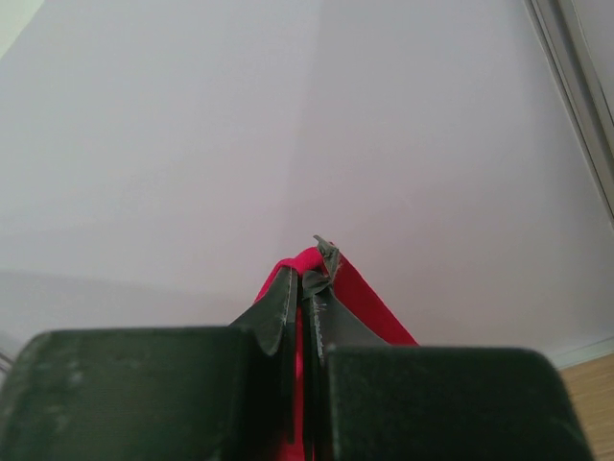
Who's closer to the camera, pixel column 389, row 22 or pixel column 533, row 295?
Of pixel column 389, row 22 and pixel column 533, row 295, the one in front from the camera's view is pixel column 389, row 22.
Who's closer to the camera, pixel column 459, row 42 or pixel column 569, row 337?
Of pixel column 459, row 42 and pixel column 569, row 337, the one in front from the camera's view is pixel column 459, row 42.
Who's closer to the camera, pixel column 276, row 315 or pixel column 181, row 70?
Of pixel column 276, row 315 and pixel column 181, row 70, the one in front from the camera's view is pixel column 276, row 315.
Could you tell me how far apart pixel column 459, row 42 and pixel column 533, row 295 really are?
The 3D distance between pixel column 459, row 42 and pixel column 533, row 295 comes to 438 mm.
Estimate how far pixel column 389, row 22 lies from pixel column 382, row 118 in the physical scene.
From pixel column 382, row 118 to pixel column 389, row 22 it is 117 mm.
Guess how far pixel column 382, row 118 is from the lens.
The estimated depth of pixel column 382, row 118 from the camera is 516 mm.
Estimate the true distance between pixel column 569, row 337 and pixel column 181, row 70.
Pixel column 569, row 337 and pixel column 181, row 70 sit about 786 mm from each other.
